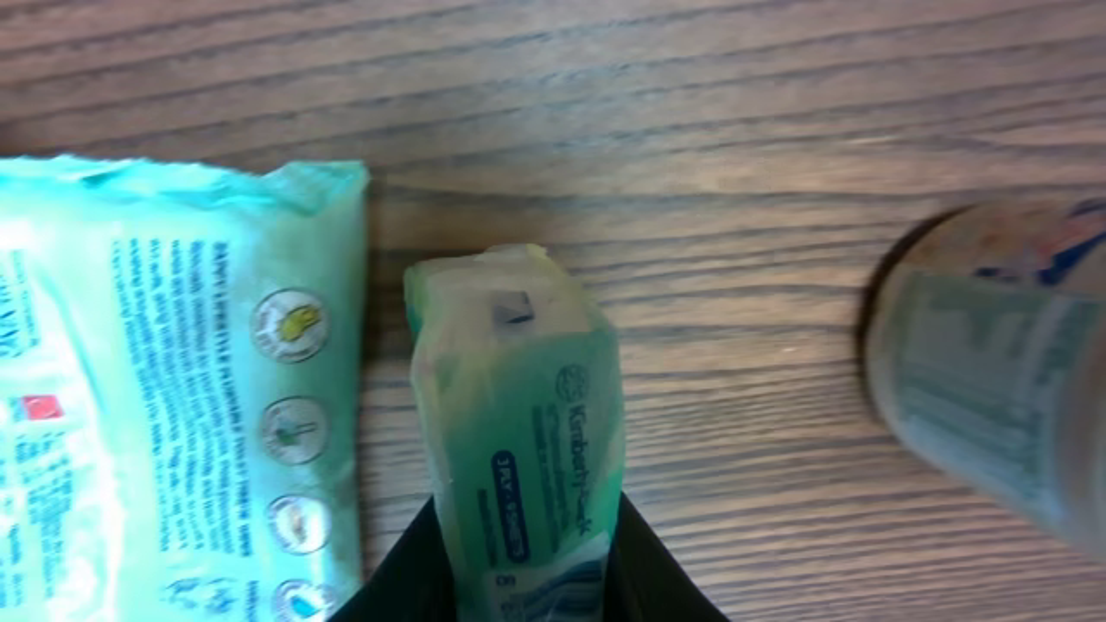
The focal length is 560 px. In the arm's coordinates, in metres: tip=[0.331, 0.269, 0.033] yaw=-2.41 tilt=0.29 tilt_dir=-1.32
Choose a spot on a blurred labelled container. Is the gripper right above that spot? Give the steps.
Blurred labelled container: pixel (1003, 380)
Going straight down, the gripper lands at: (546, 514)
Gap right in the picture: about 0.079 m
Gap up in the picture: about 0.022 m
Picture right, in the arm's axes = (cos(yaw), sin(yaw)) = (cos(-2.41), sin(-2.41)) = (-0.744, -0.668)
Picture up, in the arm's axes = (-sin(yaw), cos(yaw)) = (0.668, -0.744)
Move = gap right * picture right + gap up * picture up = 0.079 * (-0.744, -0.668) + 0.022 * (0.668, -0.744) = (-0.044, -0.069) m
Target = tip + move = (0.331, 0.269) + (-0.044, -0.069) = (0.287, 0.200) m
Distance to move = sqrt((-0.044)^2 + (-0.069)^2) = 0.082 m
Lined up (within 0.02 m)? 0.082 >= 0.02, so no
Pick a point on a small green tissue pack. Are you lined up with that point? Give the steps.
Small green tissue pack: pixel (519, 415)
Going straight down, the gripper lands at: (546, 514)
Gap right in the picture: about -0.006 m
Gap up in the picture: about 0.026 m
Picture right, in the arm's axes = (cos(yaw), sin(yaw)) = (cos(-2.41), sin(-2.41)) = (-0.744, -0.668)
Picture up, in the arm's axes = (-sin(yaw), cos(yaw)) = (0.668, -0.744)
Move = gap right * picture right + gap up * picture up = -0.006 * (-0.744, -0.668) + 0.026 * (0.668, -0.744) = (0.022, -0.015) m
Target = tip + move = (0.331, 0.269) + (0.022, -0.015) = (0.353, 0.254) m
Distance to move = sqrt(0.022^2 + (-0.015)^2) = 0.027 m
Lined up (within 0.02 m)? 0.027 >= 0.02, so no
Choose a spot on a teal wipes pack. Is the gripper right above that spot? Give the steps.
Teal wipes pack: pixel (173, 380)
Going straight down, the gripper lands at: (546, 514)
Gap right in the picture: about -0.064 m
Gap up in the picture: about 0.022 m
Picture right, in the arm's axes = (cos(yaw), sin(yaw)) = (cos(-2.41), sin(-2.41)) = (-0.744, -0.668)
Picture up, in the arm's axes = (-sin(yaw), cos(yaw)) = (0.668, -0.744)
Move = gap right * picture right + gap up * picture up = -0.064 * (-0.744, -0.668) + 0.022 * (0.668, -0.744) = (0.062, 0.026) m
Target = tip + move = (0.331, 0.269) + (0.062, 0.026) = (0.393, 0.295) m
Distance to move = sqrt(0.062^2 + 0.026^2) = 0.067 m
Lined up (within 0.02 m)? 0.067 >= 0.02, so no
